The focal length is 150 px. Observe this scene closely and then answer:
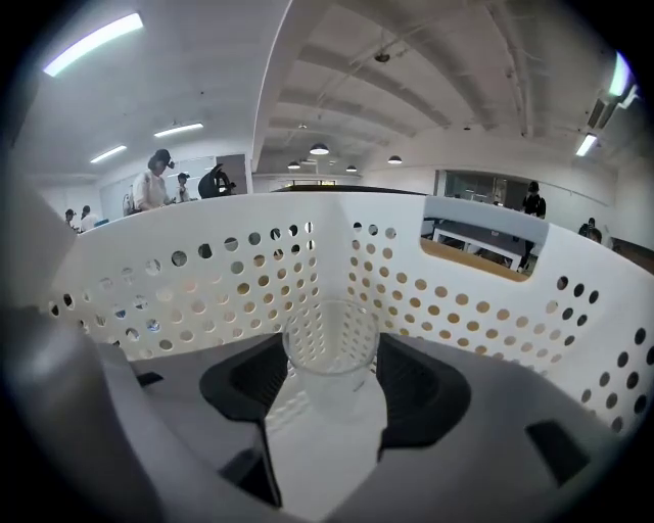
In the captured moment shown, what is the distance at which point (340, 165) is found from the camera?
25.201 feet

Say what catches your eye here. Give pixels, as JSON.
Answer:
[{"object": "clear cup", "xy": [329, 348]}]

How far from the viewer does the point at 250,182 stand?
444.8 centimetres

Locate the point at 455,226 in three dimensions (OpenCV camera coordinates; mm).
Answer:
(1362, -361, 1402)

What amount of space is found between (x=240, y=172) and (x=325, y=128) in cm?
351.5

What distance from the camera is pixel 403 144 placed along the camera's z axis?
214.17 inches

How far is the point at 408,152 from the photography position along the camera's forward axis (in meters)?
5.45

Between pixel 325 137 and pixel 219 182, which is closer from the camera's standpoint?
pixel 219 182

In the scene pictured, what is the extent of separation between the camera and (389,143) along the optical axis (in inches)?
231.45

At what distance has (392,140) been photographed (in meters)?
5.71

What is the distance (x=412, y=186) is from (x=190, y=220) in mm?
7655

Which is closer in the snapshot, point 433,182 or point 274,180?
point 433,182

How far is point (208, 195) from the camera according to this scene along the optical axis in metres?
0.66

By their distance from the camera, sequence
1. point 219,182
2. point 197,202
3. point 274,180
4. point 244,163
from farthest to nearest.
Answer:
point 274,180, point 244,163, point 219,182, point 197,202

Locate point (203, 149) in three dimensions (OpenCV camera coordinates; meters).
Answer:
(-3.706, -3.217, 3.193)

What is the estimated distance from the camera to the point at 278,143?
558.2 cm

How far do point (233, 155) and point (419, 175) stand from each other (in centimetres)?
702.5

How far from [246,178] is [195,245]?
546.1 centimetres
